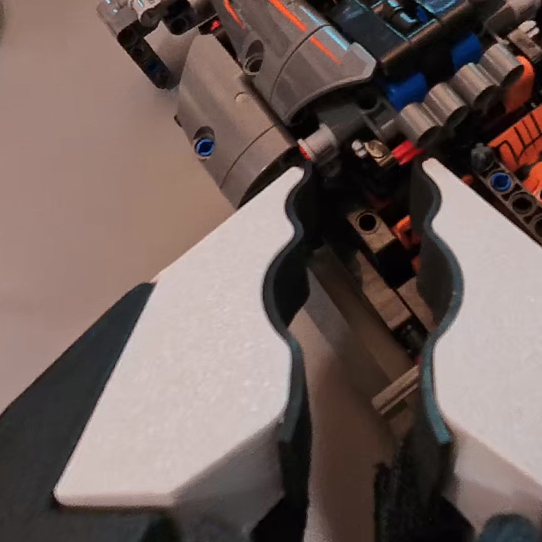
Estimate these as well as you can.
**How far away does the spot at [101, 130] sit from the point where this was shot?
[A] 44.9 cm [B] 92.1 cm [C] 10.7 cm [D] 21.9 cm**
D

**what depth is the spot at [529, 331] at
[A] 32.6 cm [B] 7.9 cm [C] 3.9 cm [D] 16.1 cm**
B

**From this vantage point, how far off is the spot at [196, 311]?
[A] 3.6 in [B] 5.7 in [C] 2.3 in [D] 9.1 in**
A

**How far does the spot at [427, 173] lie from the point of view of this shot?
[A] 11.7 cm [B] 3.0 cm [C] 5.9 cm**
A

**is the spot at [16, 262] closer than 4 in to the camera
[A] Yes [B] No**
B

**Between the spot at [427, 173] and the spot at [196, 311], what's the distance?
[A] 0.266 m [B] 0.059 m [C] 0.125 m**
B

